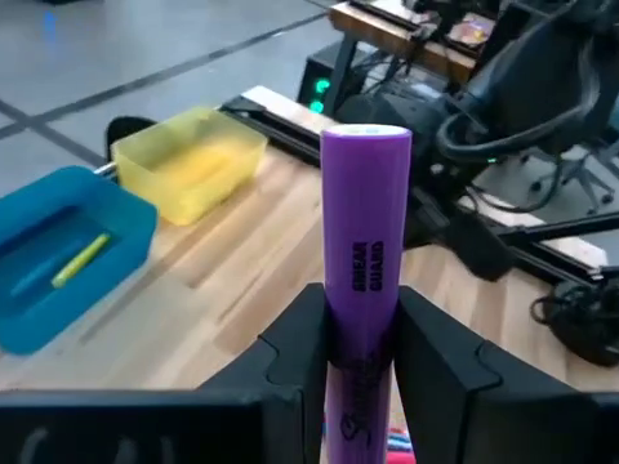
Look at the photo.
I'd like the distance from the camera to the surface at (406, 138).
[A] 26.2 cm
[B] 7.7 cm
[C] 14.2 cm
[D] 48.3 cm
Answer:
[B]
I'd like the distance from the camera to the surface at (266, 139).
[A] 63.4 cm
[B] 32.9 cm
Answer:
[A]
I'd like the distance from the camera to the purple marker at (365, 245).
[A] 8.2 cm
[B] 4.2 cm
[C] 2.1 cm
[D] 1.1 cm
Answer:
[A]
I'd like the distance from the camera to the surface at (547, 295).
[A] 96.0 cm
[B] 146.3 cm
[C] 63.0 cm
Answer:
[C]
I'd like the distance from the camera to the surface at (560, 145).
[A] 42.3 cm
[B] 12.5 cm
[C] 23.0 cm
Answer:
[C]
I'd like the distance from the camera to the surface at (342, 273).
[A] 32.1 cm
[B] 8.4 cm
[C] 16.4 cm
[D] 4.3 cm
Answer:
[B]
